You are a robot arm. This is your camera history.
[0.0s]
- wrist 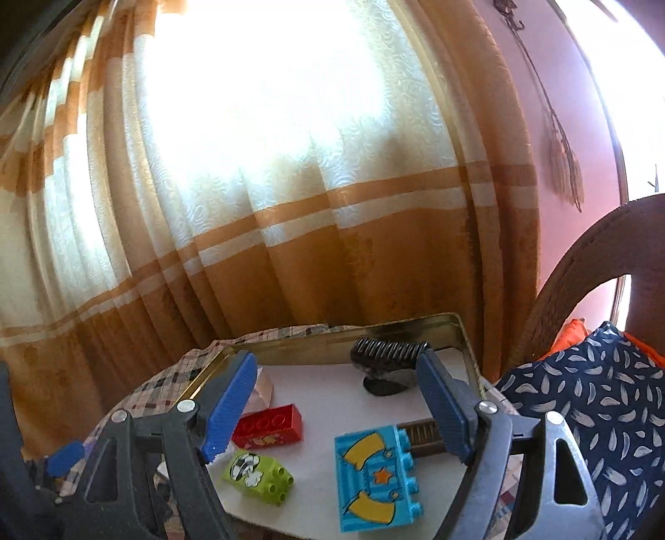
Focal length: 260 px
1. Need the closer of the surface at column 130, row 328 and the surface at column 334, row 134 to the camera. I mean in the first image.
the surface at column 334, row 134
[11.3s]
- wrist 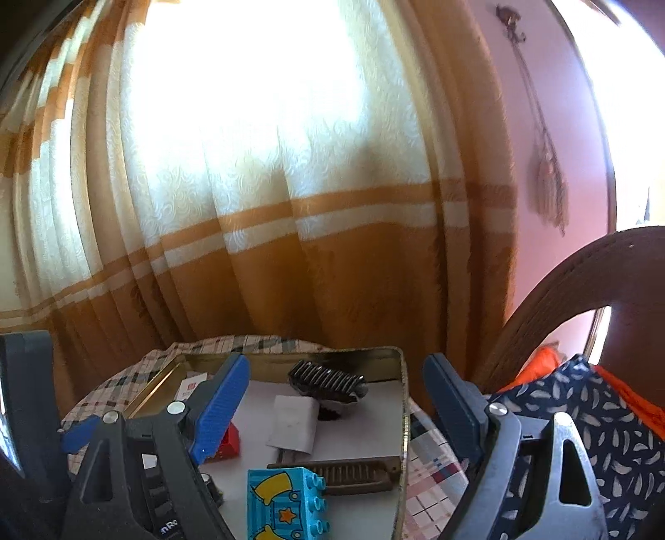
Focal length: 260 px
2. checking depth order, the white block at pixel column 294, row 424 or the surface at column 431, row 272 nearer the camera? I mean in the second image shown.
the white block at pixel column 294, row 424
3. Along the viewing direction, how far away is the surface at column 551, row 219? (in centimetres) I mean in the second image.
approx. 40.1 centimetres
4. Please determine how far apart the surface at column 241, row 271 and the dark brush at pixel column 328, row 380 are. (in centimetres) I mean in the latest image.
approx. 29.1 centimetres
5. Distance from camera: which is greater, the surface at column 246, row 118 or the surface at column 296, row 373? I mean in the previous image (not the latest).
the surface at column 246, row 118
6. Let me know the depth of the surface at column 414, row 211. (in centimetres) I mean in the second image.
approx. 36.1 centimetres
